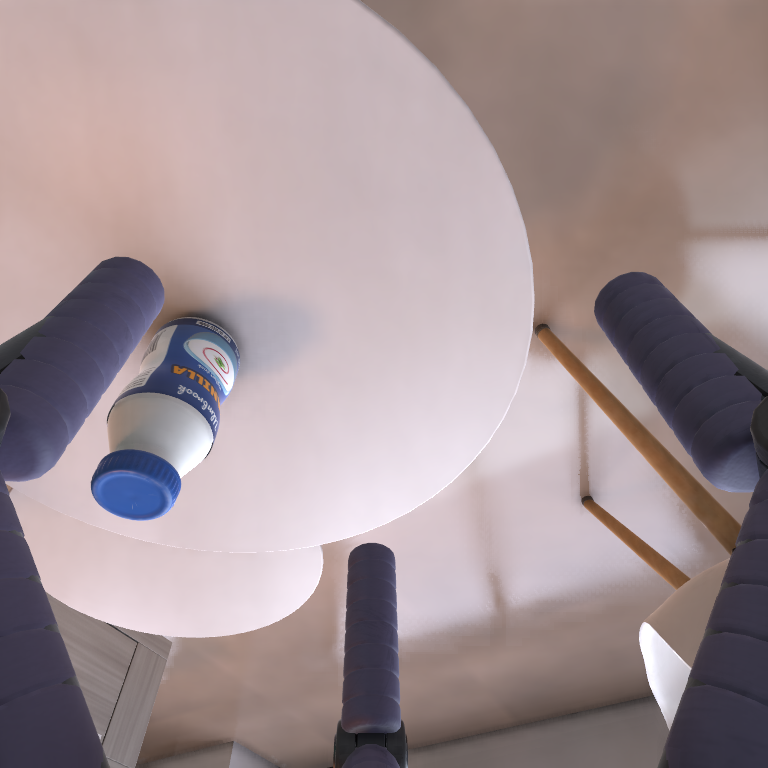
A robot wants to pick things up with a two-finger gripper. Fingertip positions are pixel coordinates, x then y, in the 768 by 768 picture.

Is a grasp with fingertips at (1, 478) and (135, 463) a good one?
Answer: No

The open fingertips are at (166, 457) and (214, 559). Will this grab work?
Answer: No

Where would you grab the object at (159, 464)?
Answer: [[85, 409], [225, 461]]

